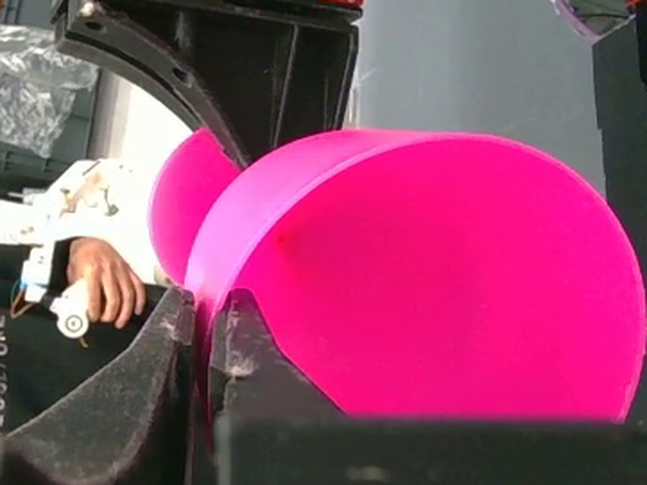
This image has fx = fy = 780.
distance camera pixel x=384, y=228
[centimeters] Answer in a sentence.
It's roughly 20.4 centimeters from the lens.
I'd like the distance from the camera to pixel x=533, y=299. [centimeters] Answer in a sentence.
It's roughly 19.2 centimeters from the lens.
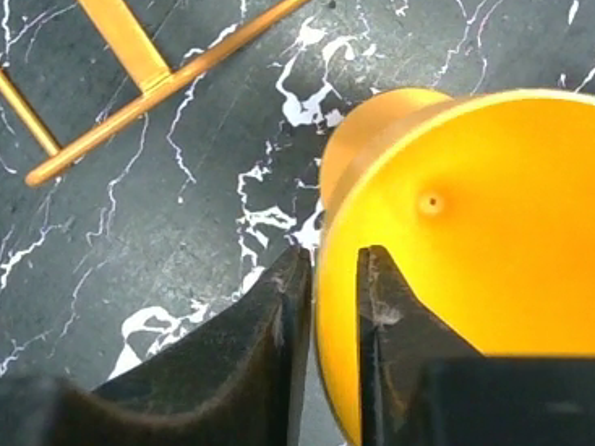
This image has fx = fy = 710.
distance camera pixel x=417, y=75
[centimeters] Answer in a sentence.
It's roughly 27.9 centimeters from the lens.
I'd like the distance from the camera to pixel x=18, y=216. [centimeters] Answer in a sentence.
It's roughly 28.9 centimeters from the lens.
